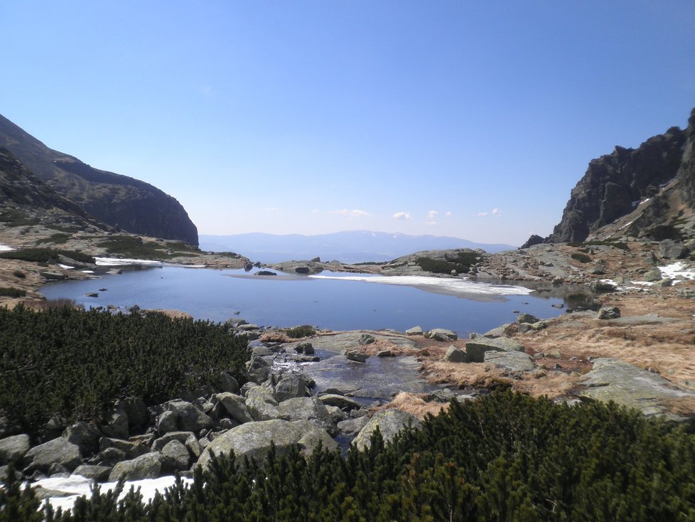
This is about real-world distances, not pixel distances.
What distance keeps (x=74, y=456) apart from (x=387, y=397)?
9638mm

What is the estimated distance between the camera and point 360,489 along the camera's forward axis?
4613mm

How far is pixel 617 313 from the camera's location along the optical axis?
2430 cm

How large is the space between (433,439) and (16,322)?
16509 mm

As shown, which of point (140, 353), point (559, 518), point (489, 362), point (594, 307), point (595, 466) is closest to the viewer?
point (559, 518)

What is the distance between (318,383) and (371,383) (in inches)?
89.1

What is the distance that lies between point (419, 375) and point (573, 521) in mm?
12643

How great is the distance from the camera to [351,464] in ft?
18.2

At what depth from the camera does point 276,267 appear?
78.6 meters

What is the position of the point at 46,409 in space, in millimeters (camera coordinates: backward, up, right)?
(-8203, -3389, -6851)

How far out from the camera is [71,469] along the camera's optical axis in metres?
7.19

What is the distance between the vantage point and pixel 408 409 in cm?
1169

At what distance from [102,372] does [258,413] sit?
4.43 metres

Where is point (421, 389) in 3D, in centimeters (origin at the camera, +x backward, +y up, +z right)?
(-1438, -512, 296)

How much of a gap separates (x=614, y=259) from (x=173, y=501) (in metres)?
70.7

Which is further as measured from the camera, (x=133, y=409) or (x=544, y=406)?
(x=133, y=409)

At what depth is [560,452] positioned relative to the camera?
484 centimetres

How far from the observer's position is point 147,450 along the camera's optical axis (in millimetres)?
8211

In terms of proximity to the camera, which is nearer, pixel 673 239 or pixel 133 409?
pixel 133 409

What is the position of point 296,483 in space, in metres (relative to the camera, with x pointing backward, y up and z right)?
(-5.05, -3.12, -0.71)

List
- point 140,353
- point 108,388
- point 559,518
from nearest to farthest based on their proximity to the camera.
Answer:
point 559,518 → point 108,388 → point 140,353

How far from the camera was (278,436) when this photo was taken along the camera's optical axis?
8.29 m

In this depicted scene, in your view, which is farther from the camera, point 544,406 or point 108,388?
point 108,388
